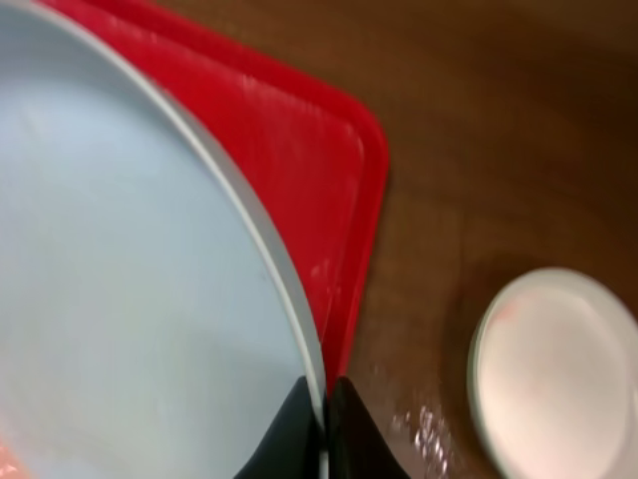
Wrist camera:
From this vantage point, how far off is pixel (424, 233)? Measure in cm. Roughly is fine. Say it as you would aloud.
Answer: thirty-five centimetres
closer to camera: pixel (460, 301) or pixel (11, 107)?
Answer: pixel (11, 107)
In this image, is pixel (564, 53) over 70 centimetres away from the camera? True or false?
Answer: false
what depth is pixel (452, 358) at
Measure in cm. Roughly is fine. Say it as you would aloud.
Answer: thirty-two centimetres
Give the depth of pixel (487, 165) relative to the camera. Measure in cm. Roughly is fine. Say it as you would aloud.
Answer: forty centimetres
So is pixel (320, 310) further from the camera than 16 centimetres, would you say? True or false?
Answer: true
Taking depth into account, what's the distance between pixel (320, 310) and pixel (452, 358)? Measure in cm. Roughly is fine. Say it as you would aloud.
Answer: eleven centimetres
